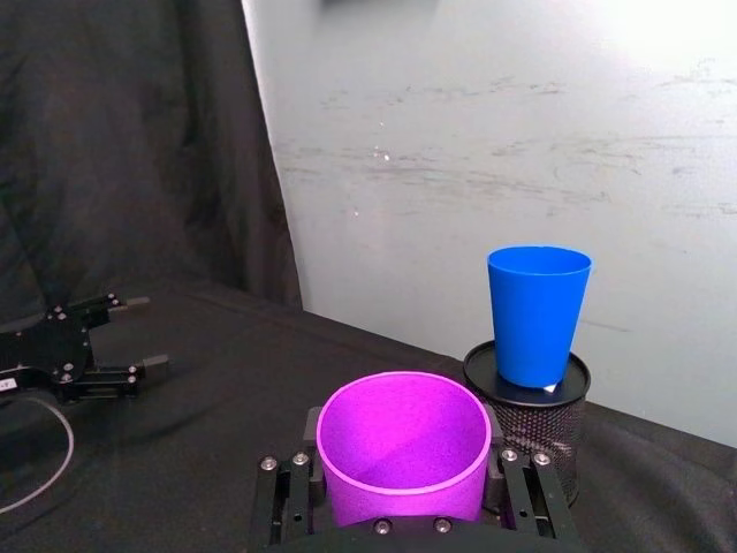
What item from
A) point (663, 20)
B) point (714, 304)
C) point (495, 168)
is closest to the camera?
point (663, 20)

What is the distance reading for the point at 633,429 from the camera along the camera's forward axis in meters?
0.39

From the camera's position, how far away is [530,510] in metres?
0.12

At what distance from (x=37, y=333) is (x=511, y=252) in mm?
366

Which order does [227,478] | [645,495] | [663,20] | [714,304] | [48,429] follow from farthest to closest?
[714,304], [663,20], [48,429], [227,478], [645,495]

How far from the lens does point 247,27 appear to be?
0.95 meters

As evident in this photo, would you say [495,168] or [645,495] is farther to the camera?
[495,168]

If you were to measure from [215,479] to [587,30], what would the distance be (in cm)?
64.7

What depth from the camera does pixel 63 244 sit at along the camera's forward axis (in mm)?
731

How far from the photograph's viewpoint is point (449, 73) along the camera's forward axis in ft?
2.29

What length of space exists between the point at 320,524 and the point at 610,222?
529mm

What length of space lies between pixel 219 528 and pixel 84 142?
0.66 metres

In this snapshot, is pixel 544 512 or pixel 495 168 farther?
pixel 495 168

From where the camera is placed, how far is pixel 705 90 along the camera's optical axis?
1.654 feet

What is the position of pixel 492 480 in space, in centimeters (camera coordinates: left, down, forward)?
(-3.7, 6.1, 13.5)

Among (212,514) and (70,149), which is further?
(70,149)

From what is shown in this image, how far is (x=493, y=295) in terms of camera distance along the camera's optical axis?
0.958ft

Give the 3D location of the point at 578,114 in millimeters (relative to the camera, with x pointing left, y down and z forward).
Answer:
(-279, -215, 596)

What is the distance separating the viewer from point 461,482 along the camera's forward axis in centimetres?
11.6

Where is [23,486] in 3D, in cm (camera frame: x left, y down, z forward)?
(28.1, 17.1, 36.7)

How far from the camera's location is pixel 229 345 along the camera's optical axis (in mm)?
581

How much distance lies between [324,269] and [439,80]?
490mm

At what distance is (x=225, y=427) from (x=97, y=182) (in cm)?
53.5
